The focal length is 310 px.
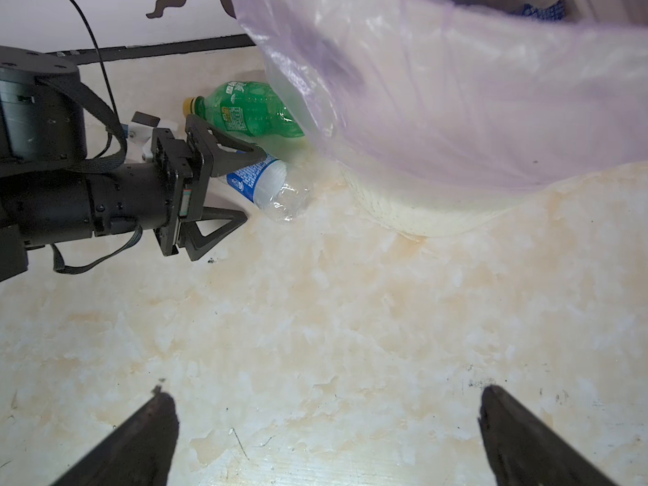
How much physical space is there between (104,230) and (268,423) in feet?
0.803

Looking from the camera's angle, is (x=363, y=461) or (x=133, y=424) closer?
(x=133, y=424)

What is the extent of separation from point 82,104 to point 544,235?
427mm

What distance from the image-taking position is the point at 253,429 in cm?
35.2

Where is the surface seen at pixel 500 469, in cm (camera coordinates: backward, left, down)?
(-8.8, -4.8, 5.8)

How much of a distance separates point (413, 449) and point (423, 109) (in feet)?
1.093

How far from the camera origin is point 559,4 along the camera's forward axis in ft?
0.574

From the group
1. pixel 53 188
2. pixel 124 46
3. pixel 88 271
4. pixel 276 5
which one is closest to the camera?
pixel 276 5

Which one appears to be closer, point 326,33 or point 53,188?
point 326,33

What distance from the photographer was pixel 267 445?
347 mm

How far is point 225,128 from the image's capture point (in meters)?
0.375

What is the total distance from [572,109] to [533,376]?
1.058ft

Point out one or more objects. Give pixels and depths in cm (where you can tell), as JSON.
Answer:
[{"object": "bin", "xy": [425, 213]}, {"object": "green bottle", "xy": [251, 109], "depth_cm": 35.8}]

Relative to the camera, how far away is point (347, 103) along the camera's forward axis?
116mm

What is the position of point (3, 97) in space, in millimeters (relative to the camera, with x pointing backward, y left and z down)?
(-176, 183, -78)

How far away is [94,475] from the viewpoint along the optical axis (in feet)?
0.221

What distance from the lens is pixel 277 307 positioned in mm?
370

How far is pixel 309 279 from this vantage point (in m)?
0.369
